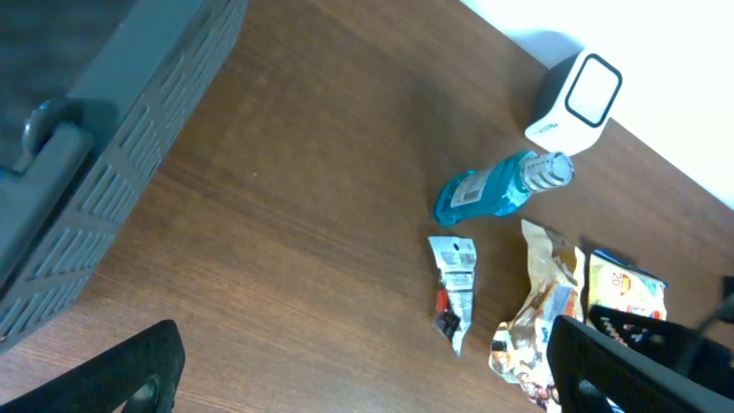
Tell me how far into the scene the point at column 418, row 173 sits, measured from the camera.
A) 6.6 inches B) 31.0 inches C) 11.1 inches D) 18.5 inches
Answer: D
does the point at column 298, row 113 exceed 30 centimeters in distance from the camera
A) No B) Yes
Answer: B
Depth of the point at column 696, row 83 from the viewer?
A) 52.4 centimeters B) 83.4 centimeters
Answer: A
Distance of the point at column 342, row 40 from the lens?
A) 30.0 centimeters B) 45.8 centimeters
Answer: B
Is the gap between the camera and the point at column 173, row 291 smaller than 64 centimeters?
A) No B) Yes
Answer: B
